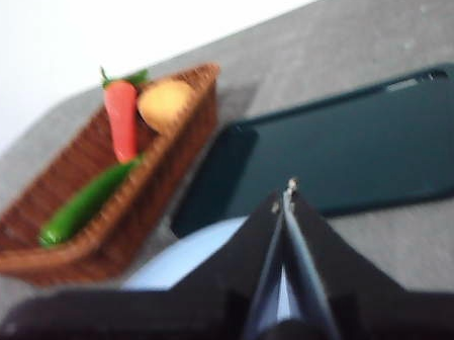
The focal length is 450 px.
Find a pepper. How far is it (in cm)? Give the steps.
Position in the image: (79, 210)
Edge pixels: (80, 189), (99, 208)
Size in the image = sqrt((99 - 80)**2 + (208 - 189)**2) = 27 px
True size ~ 2.8 cm
Distance = focal length * true size / size in the image = 450 * 2.8 / 27 = 46.7 cm
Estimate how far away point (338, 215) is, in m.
0.33
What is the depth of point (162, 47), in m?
0.88
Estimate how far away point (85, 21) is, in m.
0.87
